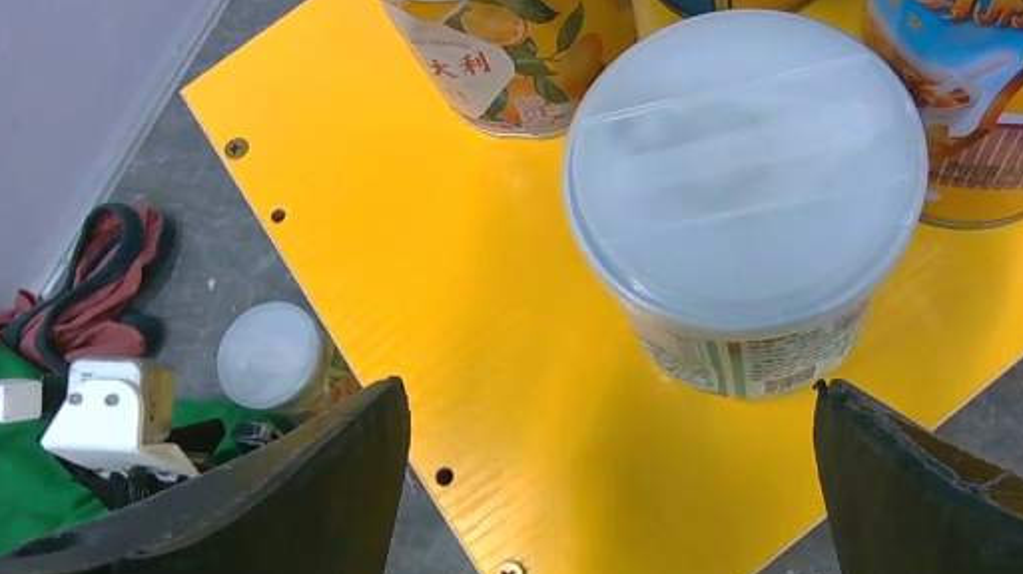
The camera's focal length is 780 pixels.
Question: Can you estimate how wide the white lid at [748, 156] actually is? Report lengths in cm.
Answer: 6.5 centimetres.

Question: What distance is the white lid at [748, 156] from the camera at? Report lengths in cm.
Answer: 14.4 centimetres.

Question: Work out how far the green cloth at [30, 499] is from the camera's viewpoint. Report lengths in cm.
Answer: 56.7 centimetres.

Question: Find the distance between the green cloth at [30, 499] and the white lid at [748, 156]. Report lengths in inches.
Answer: 25.3 inches.

